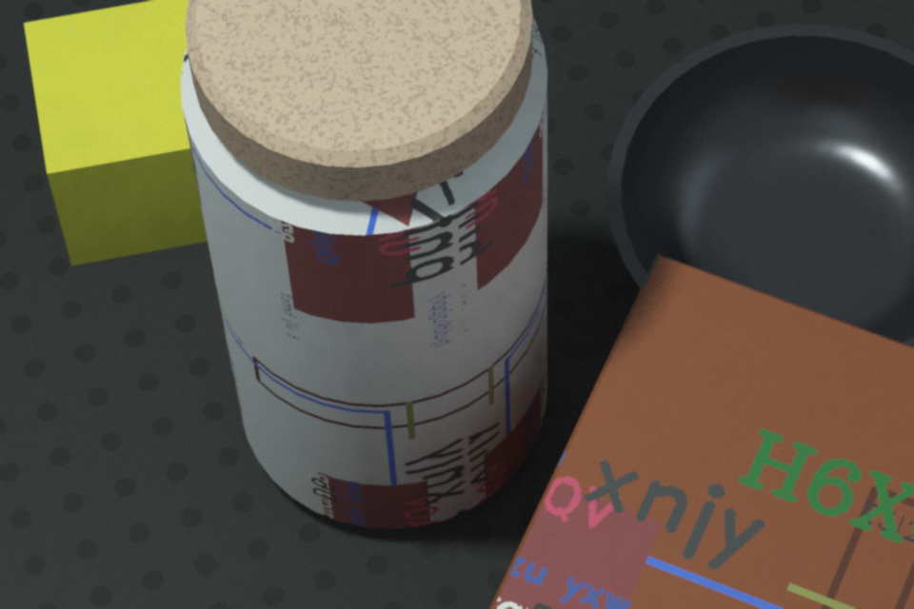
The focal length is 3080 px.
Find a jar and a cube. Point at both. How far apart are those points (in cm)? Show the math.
Jar: pixel (377, 242), depth: about 53.2 cm
Cube: pixel (116, 128), depth: about 64.5 cm
Difference in the image plane: about 6.3 cm
Depth difference = 64.5 - 53.2 = 11.3 cm
Straight-line distance = sqrt(difference in the image plane^2 + depth difference^2) = sqrt(6.3^2 + 11.3^2) = 12.9 cm
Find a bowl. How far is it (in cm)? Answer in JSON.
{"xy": [779, 171], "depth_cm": 67.6}
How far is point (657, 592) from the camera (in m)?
0.561
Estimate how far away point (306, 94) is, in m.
0.520
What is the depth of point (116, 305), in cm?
66.8
